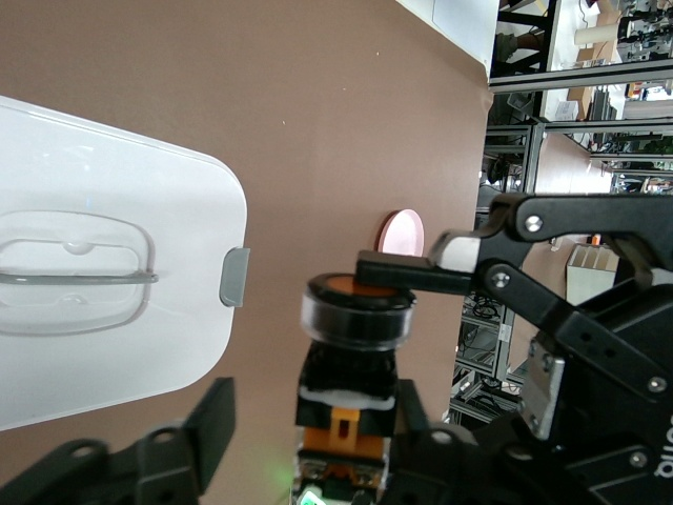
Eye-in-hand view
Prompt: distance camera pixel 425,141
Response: The depth is 0.999 m.

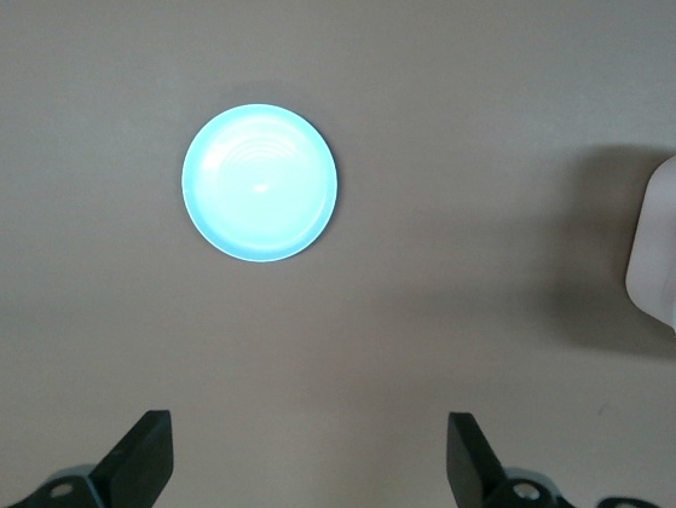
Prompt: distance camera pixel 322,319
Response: The depth is 0.602 m.

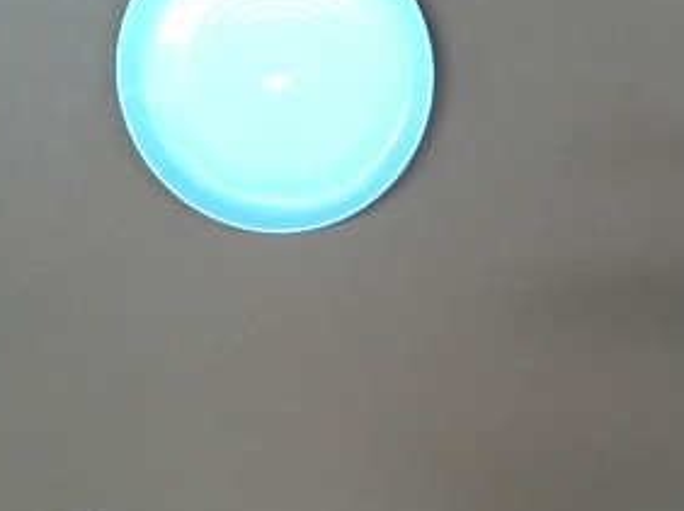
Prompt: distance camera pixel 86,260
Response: The depth is 0.609 m.

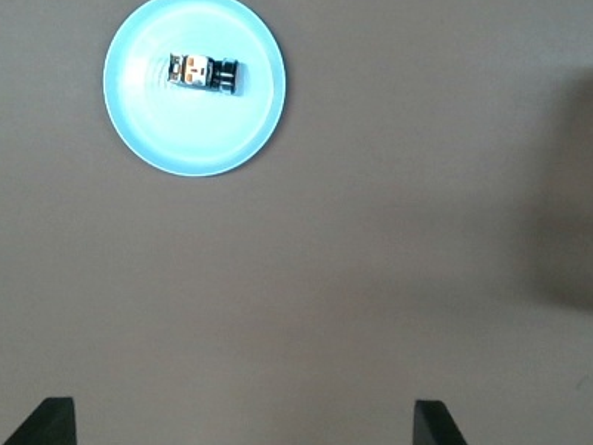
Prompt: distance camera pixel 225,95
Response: The depth is 0.587 m.

